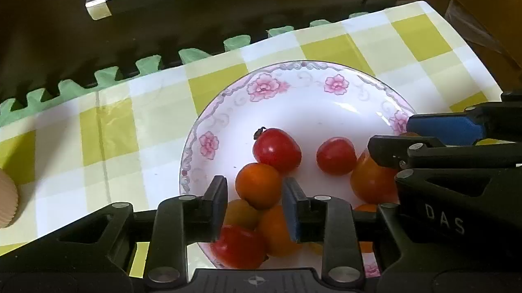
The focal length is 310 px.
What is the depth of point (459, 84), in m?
0.27
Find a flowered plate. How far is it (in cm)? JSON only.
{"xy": [314, 100], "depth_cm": 25.0}
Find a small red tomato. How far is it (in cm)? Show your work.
Pixel: (276, 148)
Endpoints: (254, 138), (301, 161)
Size in the image = √((301 − 254)² + (161 − 138)²) = 52 px
True size ≈ 3.7 cm
Depth = focal length × true size ÷ size in the image = 310 × 3.7 ÷ 52 = 22.1 cm
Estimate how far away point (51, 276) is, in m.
0.05
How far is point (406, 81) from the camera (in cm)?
27.2
